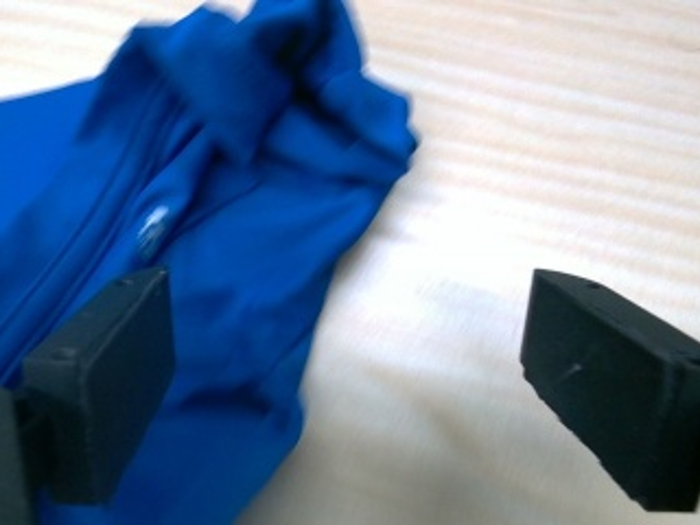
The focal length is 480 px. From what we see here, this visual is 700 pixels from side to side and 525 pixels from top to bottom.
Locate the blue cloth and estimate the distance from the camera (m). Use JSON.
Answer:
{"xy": [60, 272], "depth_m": 0.103}

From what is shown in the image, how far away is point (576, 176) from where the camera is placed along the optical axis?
0.162 m

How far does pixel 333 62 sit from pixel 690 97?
134 millimetres

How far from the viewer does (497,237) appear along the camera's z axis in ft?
0.490

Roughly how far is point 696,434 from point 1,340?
0.123 metres

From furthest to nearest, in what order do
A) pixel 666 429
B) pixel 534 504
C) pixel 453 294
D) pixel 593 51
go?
pixel 593 51, pixel 453 294, pixel 534 504, pixel 666 429

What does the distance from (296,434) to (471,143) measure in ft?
0.361

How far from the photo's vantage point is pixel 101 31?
0.179 meters

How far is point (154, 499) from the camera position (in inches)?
3.58

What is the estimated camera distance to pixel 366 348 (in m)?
0.131

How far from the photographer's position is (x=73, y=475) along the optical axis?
6.2 cm

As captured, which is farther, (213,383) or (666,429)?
(213,383)

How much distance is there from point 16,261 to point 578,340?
0.115m

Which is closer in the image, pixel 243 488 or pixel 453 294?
pixel 243 488

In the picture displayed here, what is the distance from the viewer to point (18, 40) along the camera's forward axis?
174 millimetres

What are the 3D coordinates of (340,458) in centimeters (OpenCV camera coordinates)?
(-0.3, 4.9, 11.8)

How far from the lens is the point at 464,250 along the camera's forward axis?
14.7 cm

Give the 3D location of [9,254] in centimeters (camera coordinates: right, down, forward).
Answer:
(-7.7, -0.2, 10.0)
